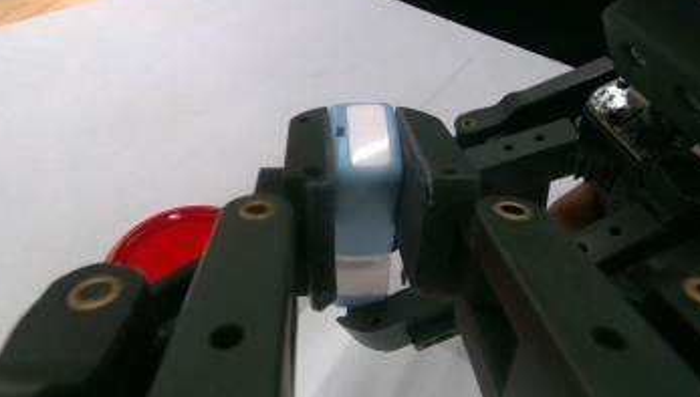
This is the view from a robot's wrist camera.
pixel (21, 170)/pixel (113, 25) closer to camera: Pixel (21, 170)
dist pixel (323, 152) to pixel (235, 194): 16 centimeters
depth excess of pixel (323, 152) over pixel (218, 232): 2 centimeters
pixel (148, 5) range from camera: 38 centimeters
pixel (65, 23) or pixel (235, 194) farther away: Pixel (65, 23)
